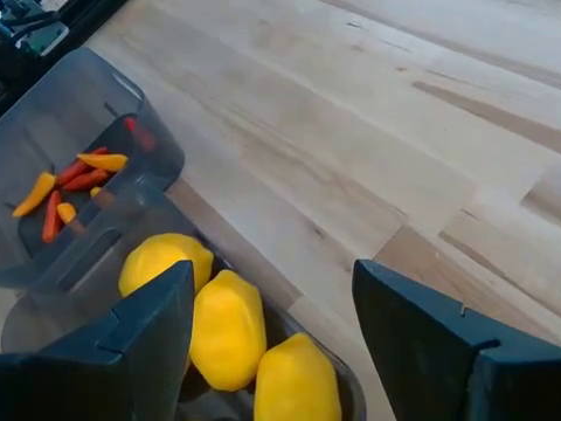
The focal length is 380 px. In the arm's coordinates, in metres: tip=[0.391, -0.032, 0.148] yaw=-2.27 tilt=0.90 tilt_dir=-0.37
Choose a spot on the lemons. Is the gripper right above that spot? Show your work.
Lemons: at (228, 328)
Where the gripper would land: (357, 348)
Error right in the image ≈ -0.065 m
Error up in the image ≈ 0.008 m
Image right, in the arm's axes = (cos(yaw), sin(yaw)) = (cos(-2.27), sin(-2.27)) = (-0.644, -0.765)
Image up, in the arm's axes = (-sin(yaw), cos(yaw)) = (0.765, -0.644)
Move = error right * image right + error up * image up = -0.065 * (-0.644, -0.765) + 0.008 * (0.765, -0.644) = (0.048, 0.045) m
New position = tip + move = (0.391, -0.032) + (0.048, 0.045) = (0.439, 0.013) m
Length of the move = sqrt(0.048^2 + 0.045^2) = 0.066 m
Lined up (within 0.02 m)? 0.066 >= 0.02, so no
